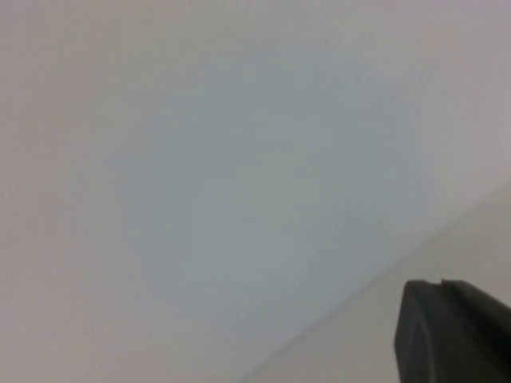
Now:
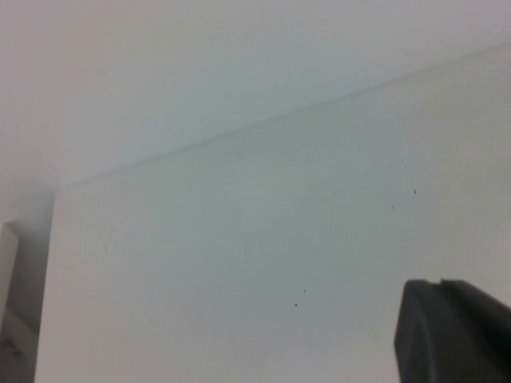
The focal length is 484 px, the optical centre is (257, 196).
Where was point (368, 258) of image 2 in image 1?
out of view
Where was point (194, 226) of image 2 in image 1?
out of view
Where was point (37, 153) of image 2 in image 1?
out of view
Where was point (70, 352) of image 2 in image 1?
out of view
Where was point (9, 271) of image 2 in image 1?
out of view
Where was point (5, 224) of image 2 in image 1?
out of view
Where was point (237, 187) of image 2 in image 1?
out of view
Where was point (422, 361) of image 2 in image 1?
on the gripper
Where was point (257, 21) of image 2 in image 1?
[183, 356]
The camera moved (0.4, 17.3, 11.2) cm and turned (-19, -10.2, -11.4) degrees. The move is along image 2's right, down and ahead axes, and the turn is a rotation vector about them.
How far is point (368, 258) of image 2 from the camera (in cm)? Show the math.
Match in image 1: out of view, so can't triangulate
Depth by eye ≈ 45.6 cm
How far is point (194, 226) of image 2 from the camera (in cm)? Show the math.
Match in image 1: out of view, so can't triangulate
Depth by eye ≈ 55.3 cm
